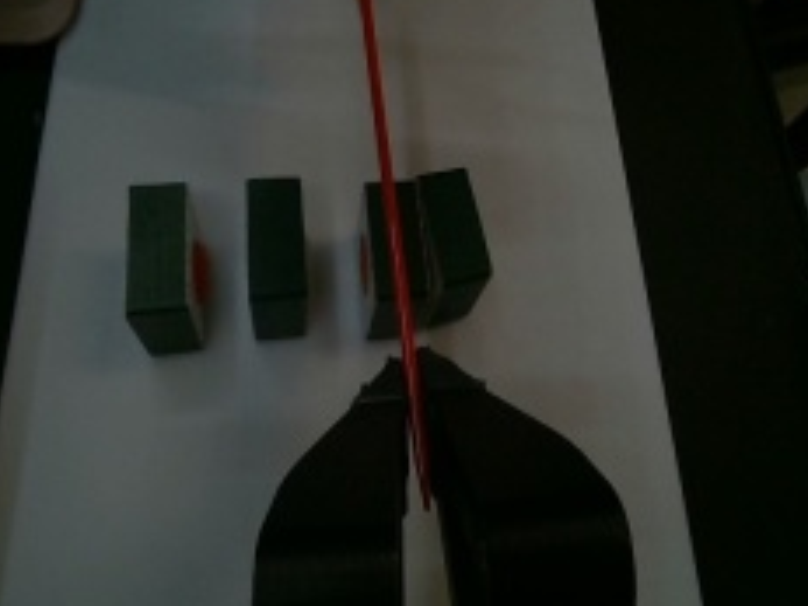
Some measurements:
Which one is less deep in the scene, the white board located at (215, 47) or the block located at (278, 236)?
block
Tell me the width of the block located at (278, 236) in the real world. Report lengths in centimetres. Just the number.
1.8
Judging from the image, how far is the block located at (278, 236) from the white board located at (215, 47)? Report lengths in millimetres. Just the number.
103
